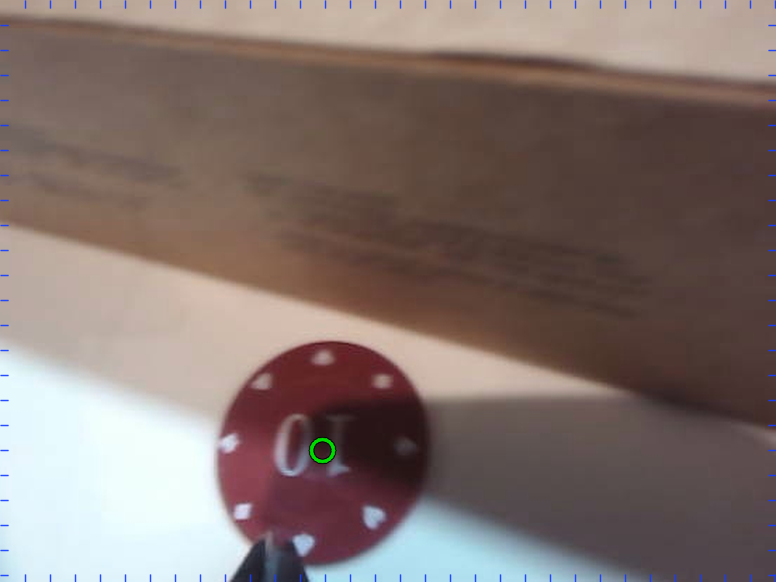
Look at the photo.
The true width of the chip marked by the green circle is 38 mm.
